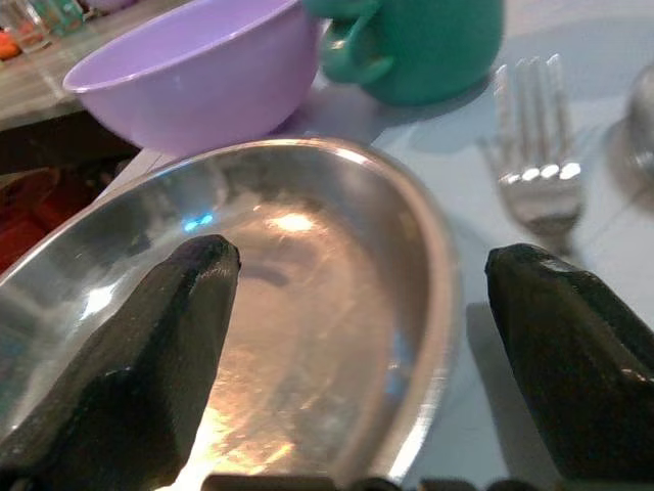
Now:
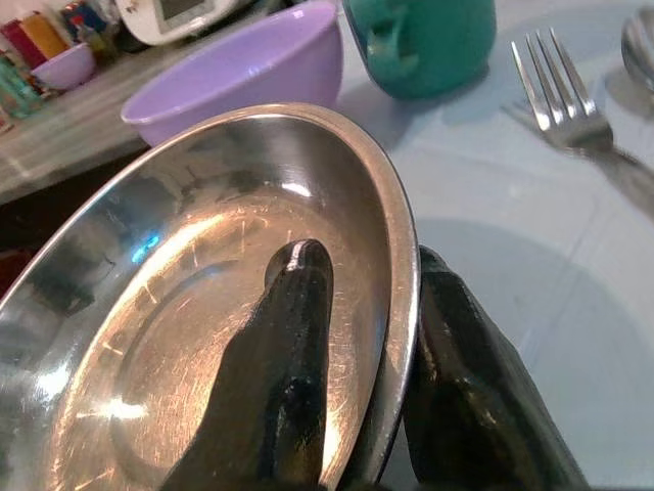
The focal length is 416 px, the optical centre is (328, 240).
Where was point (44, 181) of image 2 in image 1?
[52, 111]
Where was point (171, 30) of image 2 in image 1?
out of view
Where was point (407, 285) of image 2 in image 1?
moved
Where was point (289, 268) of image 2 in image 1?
moved
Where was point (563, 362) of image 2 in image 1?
out of view
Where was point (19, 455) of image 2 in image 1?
out of view
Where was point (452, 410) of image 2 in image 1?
on the gripper
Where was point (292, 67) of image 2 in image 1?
[233, 53]
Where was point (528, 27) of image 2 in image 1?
[559, 34]
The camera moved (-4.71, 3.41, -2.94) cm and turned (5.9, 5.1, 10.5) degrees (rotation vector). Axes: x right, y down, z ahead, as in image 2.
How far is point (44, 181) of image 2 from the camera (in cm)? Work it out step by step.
In image 1: (52, 111)
Lens distortion: small
Without the rotation = (52, 111) rotated by (-5.9, -5.1, -10.5) degrees = (-14, 207)
Disparity in x = -14 - 44 = -58 px
Pixels from centre = -14 - 328 = -342 px
Depth = (focal length * move right - pixels from centre * move ahead) / disparity = (416 * (-4.71) - (-342) * (-2.94)) / (-58) = (-1959.36 - 1005.48) / (-58) = -2964.84 / (-58) = 51.1 cm
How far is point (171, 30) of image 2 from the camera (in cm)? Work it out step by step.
In image 1: out of view, so can't triangulate
Estimated depth: about 74.7 cm
